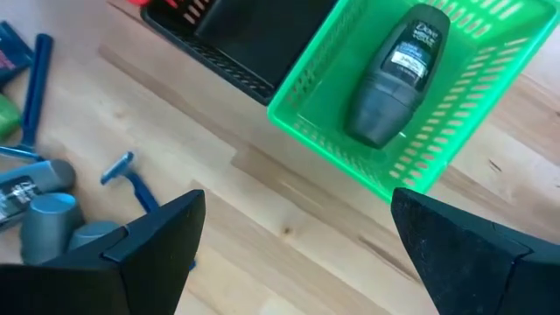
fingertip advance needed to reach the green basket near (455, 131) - 80 mm
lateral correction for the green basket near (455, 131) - Right
